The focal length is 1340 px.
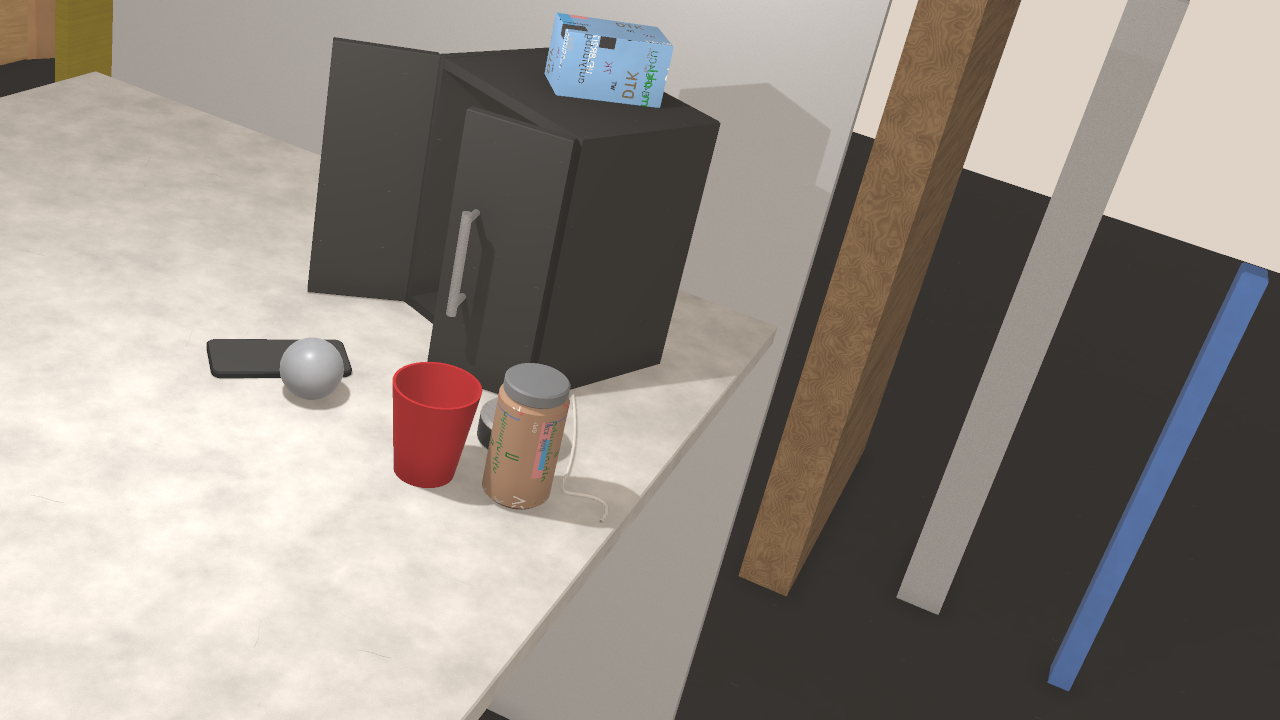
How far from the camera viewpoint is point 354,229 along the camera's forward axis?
63.55 inches

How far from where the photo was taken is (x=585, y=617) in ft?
7.349

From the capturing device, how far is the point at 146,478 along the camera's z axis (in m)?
1.271

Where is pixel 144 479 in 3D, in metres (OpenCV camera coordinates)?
(-0.468, 0.113, 1.269)

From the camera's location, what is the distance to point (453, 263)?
4.841 feet

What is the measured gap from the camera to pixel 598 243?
1484 millimetres

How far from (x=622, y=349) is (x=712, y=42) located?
455 mm

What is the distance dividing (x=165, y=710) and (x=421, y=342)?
0.648 m

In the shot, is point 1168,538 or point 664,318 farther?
point 1168,538

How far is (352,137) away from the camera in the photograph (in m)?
1.555

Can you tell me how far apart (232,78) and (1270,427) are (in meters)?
3.352

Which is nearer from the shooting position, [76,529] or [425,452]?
[76,529]

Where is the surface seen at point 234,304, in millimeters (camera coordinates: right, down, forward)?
(-479, -66, 1586)

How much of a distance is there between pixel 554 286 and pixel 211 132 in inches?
32.05

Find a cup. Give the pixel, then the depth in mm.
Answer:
(430, 428), 1305 mm

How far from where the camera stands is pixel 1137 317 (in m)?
4.687

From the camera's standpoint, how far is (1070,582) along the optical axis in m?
3.158

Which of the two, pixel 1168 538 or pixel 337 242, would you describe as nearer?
pixel 337 242
